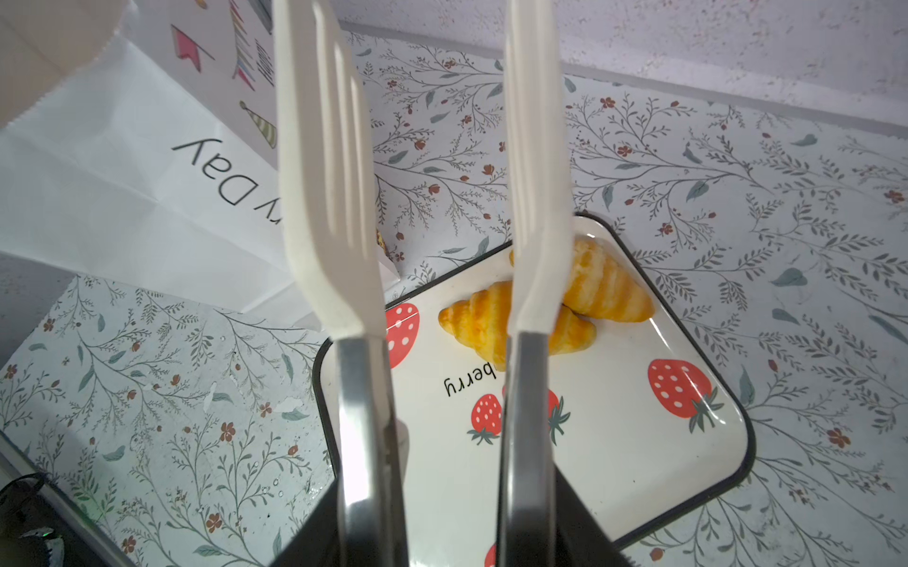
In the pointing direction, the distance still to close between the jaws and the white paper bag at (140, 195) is 10.3 centimetres.
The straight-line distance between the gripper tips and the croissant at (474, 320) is 21.0 centimetres.
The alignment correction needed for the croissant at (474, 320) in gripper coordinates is 2.6 centimetres right and 8.4 centimetres down.
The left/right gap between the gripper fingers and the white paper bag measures 15.8 centimetres left.
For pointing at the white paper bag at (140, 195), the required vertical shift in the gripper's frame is up.
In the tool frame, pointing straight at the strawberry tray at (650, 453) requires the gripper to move down.
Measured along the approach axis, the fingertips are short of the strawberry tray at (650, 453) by 12.1 centimetres.
